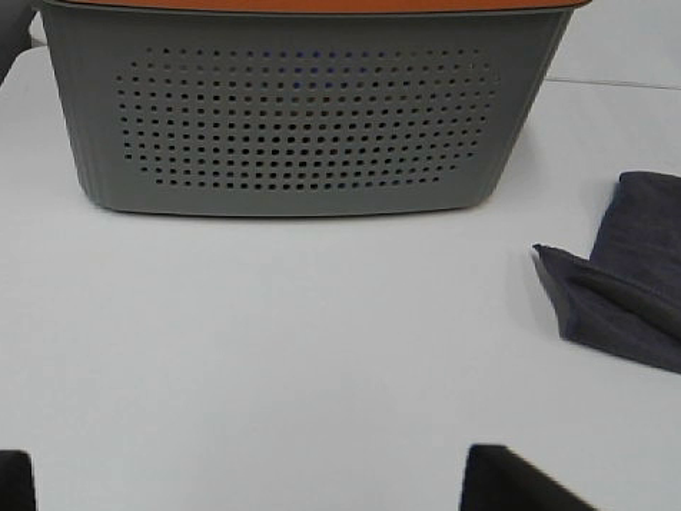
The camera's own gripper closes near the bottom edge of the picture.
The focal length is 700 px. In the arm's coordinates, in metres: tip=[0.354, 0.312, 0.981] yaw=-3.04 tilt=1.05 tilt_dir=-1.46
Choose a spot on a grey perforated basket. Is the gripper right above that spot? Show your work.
Grey perforated basket: at (202, 113)
Where the gripper would land: below the image
Gap right in the image ≈ -0.027 m
Gap up in the image ≈ 0.347 m
Image right, in the arm's axes = (cos(yaw), sin(yaw)) = (cos(-3.04), sin(-3.04)) = (-0.995, -0.101)
Image up, in the arm's axes = (-sin(yaw), cos(yaw)) = (0.101, -0.995)
Move = gap right * image right + gap up * image up = -0.027 * (-0.995, -0.101) + 0.347 * (0.101, -0.995) = (0.062, -0.343) m
New position = tip + move = (0.354, 0.312) + (0.062, -0.343) = (0.416, -0.031) m
Distance to move = sqrt(0.062^2 + (-0.343)^2) = 0.349 m
Lined up (within 0.02 m)? 0.349 >= 0.02, so no
